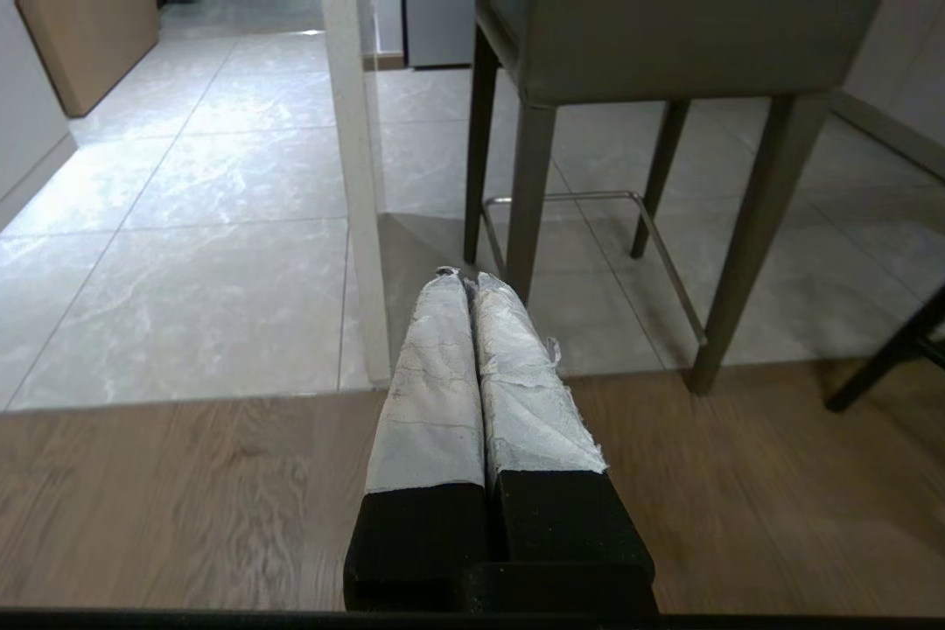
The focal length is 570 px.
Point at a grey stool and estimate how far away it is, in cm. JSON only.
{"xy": [587, 51], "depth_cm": 61.7}
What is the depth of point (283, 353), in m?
1.116
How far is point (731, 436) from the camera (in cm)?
94.5
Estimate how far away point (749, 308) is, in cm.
117.8
